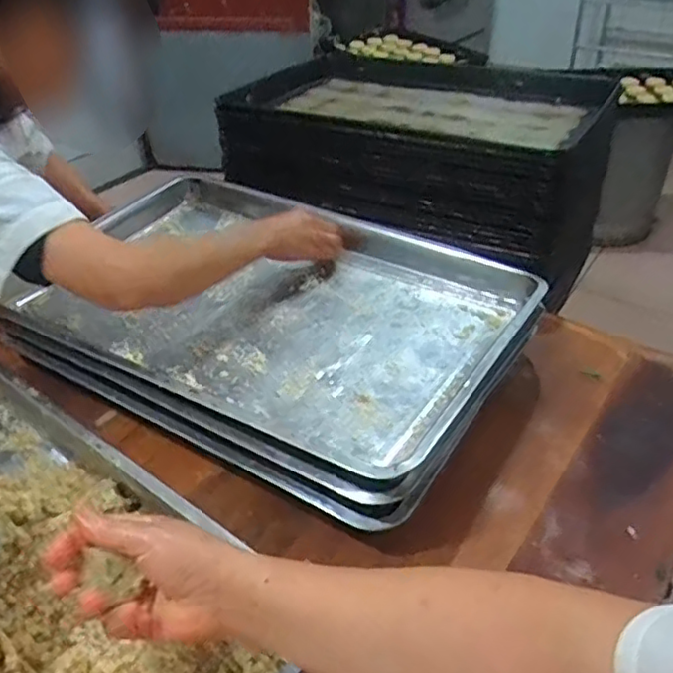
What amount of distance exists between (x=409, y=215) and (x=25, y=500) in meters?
0.690

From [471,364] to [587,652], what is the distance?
40.1 cm

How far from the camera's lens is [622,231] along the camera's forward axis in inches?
84.00

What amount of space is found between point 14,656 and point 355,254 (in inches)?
23.86

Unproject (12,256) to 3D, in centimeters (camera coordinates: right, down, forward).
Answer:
(-32.7, -8.1, 64.9)

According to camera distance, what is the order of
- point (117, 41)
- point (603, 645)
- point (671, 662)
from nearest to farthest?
point (671, 662)
point (603, 645)
point (117, 41)

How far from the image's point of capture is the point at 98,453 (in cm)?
63.6

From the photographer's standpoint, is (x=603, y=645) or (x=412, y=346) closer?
(x=603, y=645)

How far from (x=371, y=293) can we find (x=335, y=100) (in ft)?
1.853

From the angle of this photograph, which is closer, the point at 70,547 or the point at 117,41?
the point at 70,547

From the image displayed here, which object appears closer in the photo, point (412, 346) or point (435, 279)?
point (412, 346)

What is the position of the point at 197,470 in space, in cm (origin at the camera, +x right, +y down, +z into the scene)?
(-15.0, 14.4, 69.3)

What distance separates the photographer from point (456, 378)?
2.271 ft

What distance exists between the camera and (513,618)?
0.369 metres

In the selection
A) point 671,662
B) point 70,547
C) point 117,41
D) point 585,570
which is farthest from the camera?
point 117,41

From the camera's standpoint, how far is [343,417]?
642mm

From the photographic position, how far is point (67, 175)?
1085 millimetres

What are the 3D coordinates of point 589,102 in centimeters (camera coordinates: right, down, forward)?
(49.6, -45.9, 126.5)

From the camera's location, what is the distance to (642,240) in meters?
2.159

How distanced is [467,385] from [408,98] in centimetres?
81.2

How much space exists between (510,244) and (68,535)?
73.6 centimetres

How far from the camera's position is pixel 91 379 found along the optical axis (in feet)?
2.335

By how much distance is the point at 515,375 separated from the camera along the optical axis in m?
0.809
